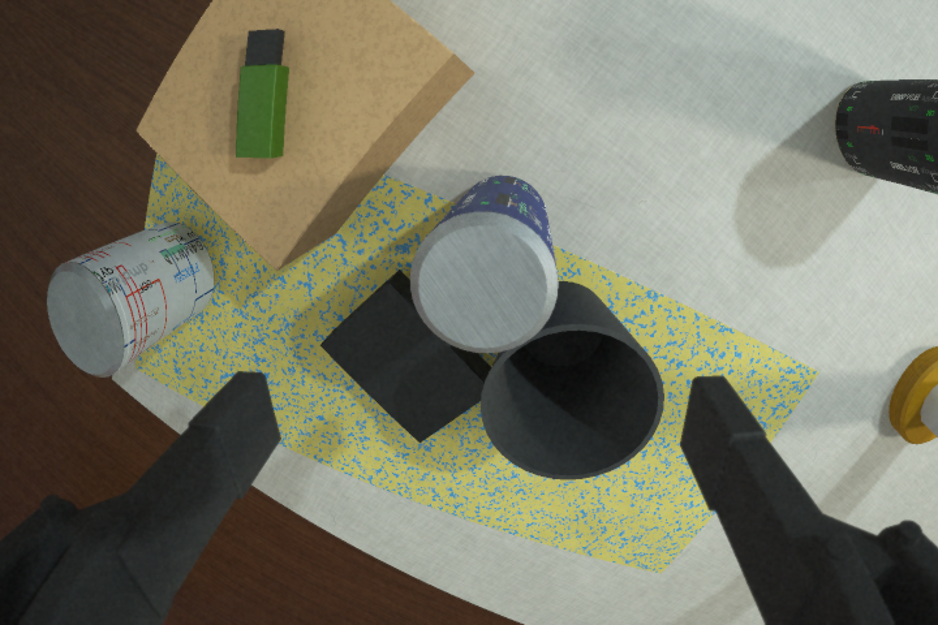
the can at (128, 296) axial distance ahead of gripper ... 11.3 cm
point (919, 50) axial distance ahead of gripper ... 19.2 cm
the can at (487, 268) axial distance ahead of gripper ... 6.6 cm
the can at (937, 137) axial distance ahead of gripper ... 9.2 cm
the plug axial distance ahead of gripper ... 10.5 cm
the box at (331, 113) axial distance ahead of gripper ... 11.8 cm
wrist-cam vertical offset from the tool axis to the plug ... up by 8.4 cm
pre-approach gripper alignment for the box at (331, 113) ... left by 7.2 cm and up by 7.4 cm
